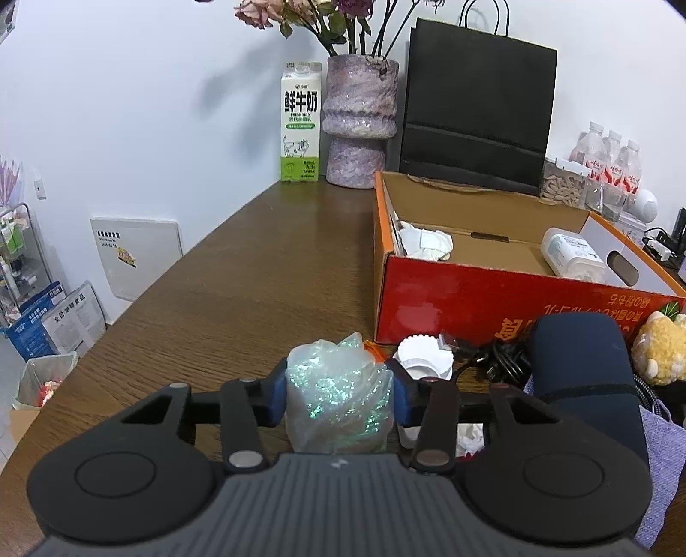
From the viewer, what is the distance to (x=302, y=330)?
235mm

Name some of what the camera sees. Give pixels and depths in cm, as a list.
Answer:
- shiny crinkly bag [339,399]: 11.9 cm
- brown bench [240,283]: 28.3 cm
- red box [485,300]: 19.1 cm
- dark blue case [583,377]: 13.4 cm

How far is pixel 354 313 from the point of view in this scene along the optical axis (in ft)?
0.837

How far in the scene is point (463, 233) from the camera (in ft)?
1.308

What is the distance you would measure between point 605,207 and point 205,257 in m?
0.692

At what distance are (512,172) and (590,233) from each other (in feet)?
0.594

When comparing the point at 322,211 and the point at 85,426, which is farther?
the point at 322,211

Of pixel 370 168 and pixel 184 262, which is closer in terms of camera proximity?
pixel 184 262

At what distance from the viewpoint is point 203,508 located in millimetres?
42

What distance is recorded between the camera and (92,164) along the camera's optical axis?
0.741 m

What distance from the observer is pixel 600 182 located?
455 millimetres

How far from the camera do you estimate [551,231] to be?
1.100ft

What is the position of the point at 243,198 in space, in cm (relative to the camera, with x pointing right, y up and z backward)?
(-23.2, 21.2, -72.5)

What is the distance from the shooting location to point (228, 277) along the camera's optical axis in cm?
29.2

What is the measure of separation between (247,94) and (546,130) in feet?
1.968

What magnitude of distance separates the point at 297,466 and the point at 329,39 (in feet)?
1.836

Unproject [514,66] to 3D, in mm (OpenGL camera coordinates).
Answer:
(287, 364, -376)

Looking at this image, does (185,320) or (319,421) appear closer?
(319,421)
